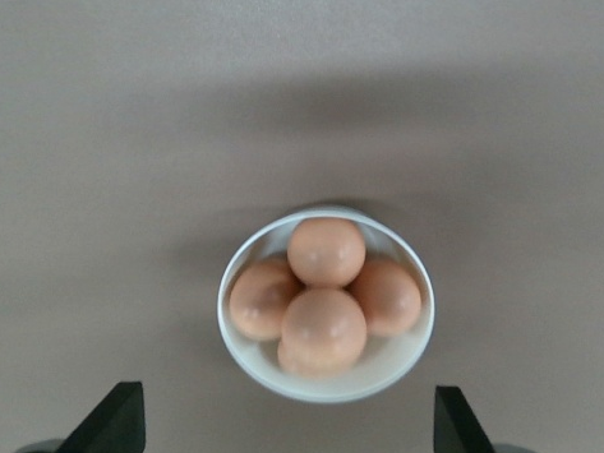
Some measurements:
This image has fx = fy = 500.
Give a pixel on a bowl, and its distance along the optical axis in m.
column 249, row 361, 0.294m
Could you estimate how far pixel column 38, row 299 is from the camera in m? Tell me briefly.
The camera depth at pixel column 38, row 299 is 0.334m.
